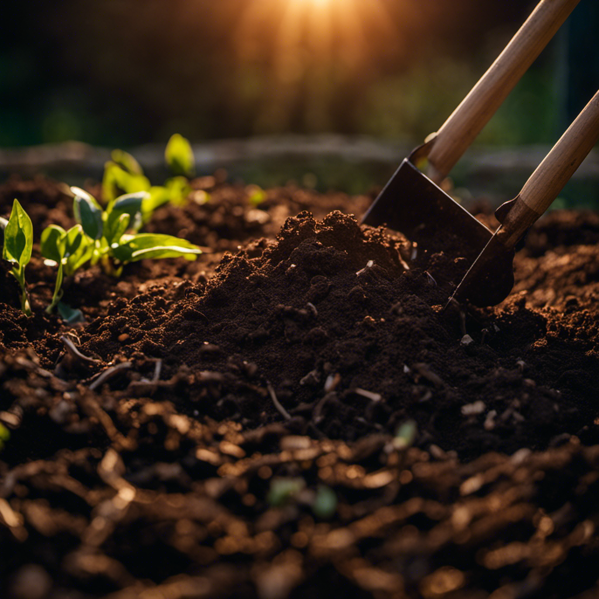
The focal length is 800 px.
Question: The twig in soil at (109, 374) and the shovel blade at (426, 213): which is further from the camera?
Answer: The shovel blade.

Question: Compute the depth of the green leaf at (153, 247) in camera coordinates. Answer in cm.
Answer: 61.0cm.

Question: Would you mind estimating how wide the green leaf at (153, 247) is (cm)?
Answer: 1.8cm.

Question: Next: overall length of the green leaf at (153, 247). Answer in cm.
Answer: 6.7cm.

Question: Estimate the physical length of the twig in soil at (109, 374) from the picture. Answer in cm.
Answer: 2.9cm.

